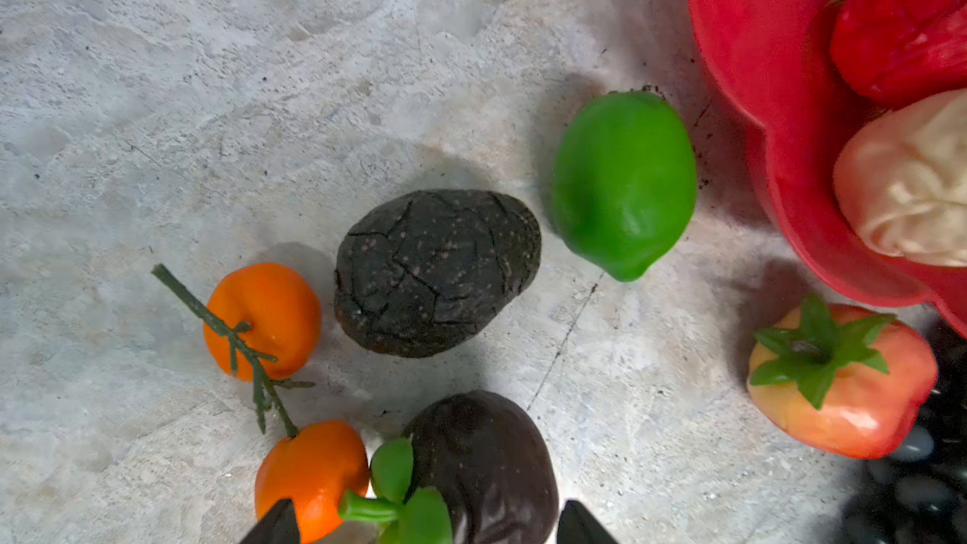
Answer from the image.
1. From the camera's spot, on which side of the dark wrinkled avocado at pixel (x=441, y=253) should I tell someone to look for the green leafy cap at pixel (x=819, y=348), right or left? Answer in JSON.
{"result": "right"}
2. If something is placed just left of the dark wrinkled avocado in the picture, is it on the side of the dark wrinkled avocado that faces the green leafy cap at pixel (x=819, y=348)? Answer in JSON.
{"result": "no"}
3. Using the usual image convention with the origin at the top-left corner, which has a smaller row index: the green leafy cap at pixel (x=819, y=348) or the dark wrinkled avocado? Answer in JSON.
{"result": "the dark wrinkled avocado"}
